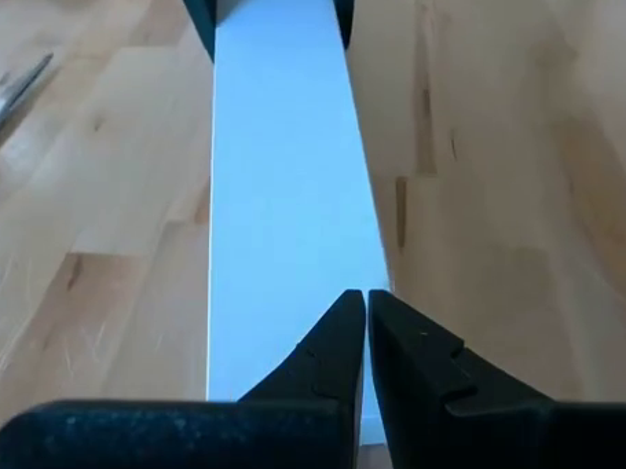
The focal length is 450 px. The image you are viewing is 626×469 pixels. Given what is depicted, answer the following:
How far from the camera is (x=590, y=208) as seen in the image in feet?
0.66

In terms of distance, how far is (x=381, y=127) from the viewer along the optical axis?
9.74 inches

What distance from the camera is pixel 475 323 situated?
0.564 ft

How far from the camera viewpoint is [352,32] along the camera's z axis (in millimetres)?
311

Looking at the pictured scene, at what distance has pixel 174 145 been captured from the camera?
25.3cm

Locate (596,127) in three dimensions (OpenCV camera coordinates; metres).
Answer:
(0.151, -0.057, 0.233)

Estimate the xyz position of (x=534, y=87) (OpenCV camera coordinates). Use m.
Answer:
(0.130, -0.087, 0.258)

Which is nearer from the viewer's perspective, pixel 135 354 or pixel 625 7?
pixel 135 354

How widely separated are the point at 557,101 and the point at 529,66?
35 millimetres

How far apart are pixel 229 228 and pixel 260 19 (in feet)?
0.33

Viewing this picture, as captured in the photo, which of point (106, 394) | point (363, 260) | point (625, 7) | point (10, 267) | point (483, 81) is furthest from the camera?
point (625, 7)

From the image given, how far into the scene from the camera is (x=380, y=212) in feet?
0.69

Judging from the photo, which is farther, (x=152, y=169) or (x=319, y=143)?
(x=152, y=169)

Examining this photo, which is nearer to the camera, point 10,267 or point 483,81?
point 10,267

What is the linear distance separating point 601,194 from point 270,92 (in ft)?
0.53

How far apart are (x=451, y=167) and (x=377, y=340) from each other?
0.513 feet

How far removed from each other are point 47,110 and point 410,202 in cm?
23.6

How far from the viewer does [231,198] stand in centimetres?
13.6

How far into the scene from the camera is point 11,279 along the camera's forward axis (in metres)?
0.20

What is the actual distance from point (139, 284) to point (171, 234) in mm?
29

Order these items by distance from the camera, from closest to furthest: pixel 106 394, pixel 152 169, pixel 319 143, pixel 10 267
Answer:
pixel 319 143
pixel 106 394
pixel 10 267
pixel 152 169

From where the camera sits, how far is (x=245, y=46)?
0.17 m

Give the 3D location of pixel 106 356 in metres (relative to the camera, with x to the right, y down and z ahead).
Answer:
(-0.082, 0.049, 0.177)
